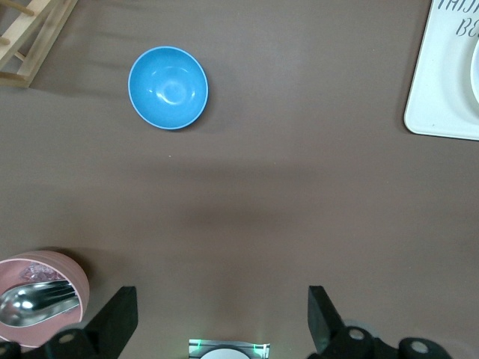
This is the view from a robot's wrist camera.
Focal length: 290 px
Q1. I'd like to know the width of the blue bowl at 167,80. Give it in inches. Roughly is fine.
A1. Looks like 5 inches.

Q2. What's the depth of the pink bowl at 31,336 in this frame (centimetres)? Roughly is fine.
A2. Looks like 57 centimetres.

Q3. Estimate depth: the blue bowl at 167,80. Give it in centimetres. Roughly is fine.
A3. It's about 51 centimetres away.

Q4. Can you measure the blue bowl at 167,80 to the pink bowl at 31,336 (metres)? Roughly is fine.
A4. It's about 0.57 metres.

